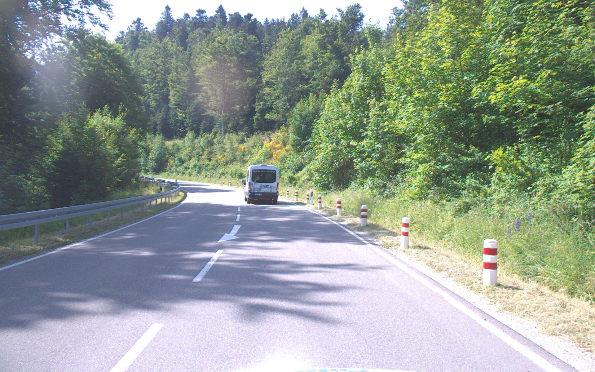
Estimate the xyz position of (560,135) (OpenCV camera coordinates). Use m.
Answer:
(7.07, -1.24, 13.69)

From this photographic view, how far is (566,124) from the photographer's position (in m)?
14.5

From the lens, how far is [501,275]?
885cm

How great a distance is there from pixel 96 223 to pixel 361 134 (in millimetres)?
18149

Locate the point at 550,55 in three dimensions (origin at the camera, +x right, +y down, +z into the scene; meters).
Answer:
(6.56, -3.20, 13.23)

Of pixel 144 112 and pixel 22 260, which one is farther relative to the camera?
pixel 144 112

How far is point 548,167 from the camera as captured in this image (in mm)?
12771

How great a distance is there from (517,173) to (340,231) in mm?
5720

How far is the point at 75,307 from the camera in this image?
617 cm

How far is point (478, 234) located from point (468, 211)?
2.81 meters

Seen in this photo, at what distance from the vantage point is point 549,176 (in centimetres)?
1233

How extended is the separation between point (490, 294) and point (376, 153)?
1944 centimetres

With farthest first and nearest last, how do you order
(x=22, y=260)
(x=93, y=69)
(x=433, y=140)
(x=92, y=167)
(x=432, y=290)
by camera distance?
(x=93, y=69), (x=92, y=167), (x=433, y=140), (x=22, y=260), (x=432, y=290)

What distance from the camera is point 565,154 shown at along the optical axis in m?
13.4

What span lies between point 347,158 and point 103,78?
41.3m

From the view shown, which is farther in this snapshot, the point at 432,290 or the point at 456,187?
the point at 456,187

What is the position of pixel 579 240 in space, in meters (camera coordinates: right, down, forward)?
(4.87, 0.97, 8.81)

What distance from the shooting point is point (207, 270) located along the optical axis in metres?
8.79

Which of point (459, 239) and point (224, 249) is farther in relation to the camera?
point (459, 239)

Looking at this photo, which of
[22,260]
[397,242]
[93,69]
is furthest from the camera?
[93,69]

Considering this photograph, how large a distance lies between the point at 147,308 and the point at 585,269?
6772mm

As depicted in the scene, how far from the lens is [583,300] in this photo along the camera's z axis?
7.08m

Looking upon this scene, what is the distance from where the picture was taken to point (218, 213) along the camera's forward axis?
23.6 metres
